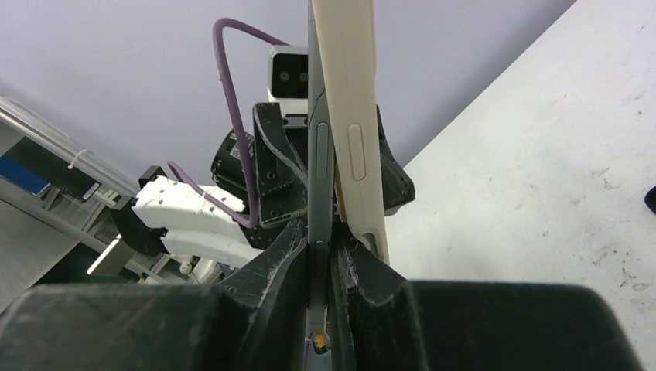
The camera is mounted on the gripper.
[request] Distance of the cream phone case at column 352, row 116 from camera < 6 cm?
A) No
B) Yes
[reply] A
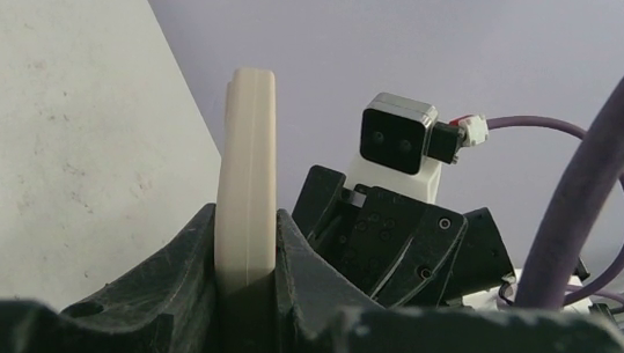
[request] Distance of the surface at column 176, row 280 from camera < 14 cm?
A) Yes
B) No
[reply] A
